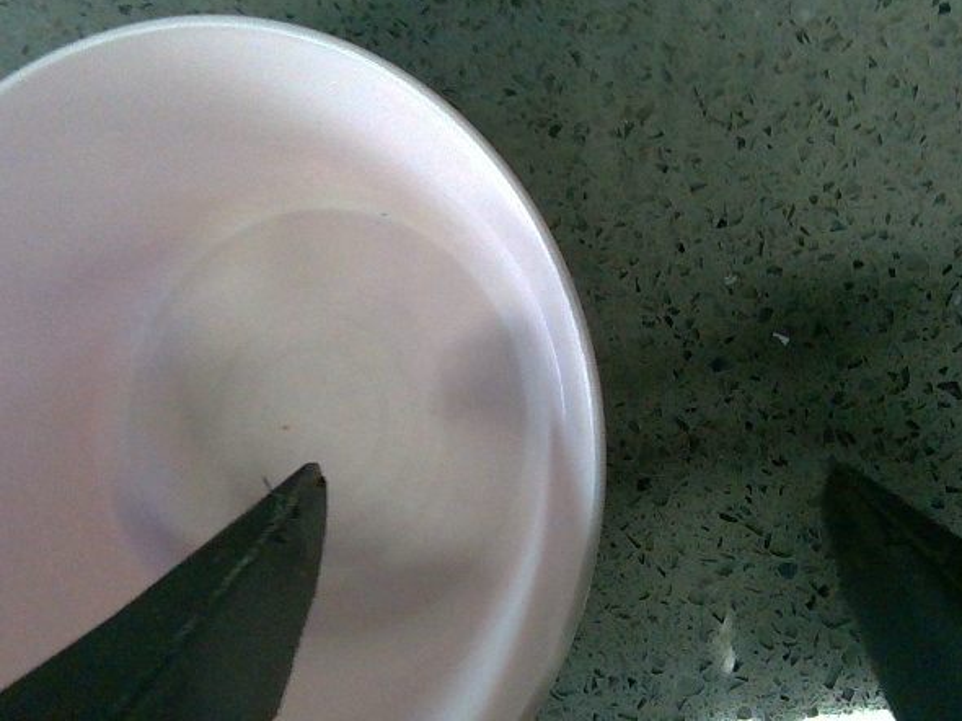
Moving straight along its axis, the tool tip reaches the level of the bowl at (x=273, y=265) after 49 millimeters.
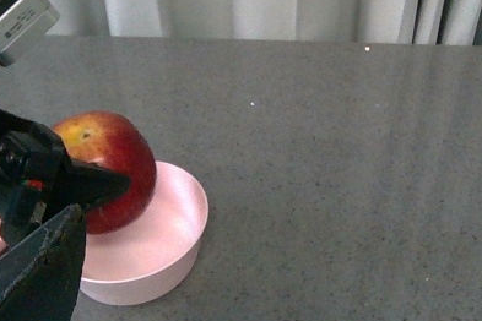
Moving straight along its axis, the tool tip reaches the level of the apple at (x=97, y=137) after 213 millimeters.
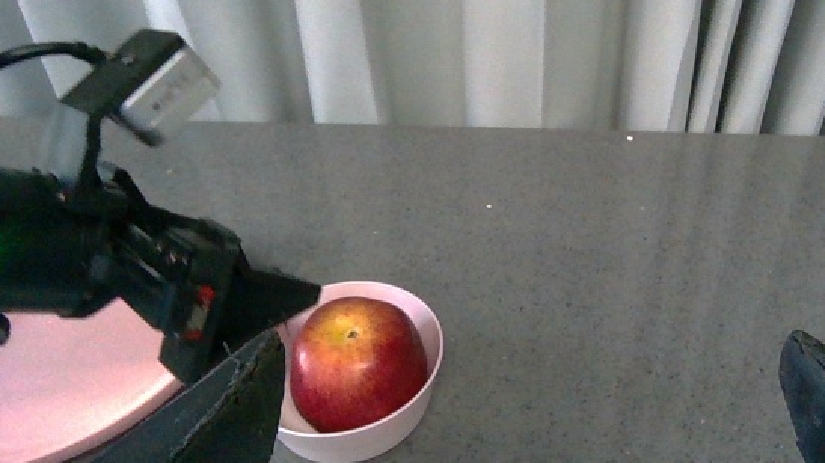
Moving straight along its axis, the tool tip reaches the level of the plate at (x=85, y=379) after 216 millimeters.
